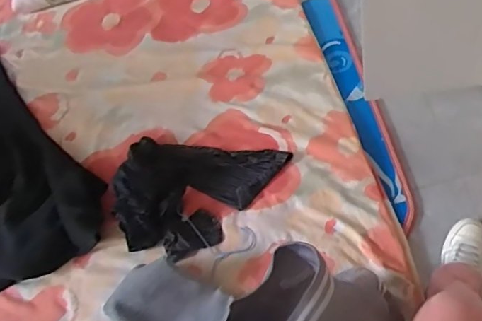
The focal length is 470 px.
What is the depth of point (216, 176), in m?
1.10
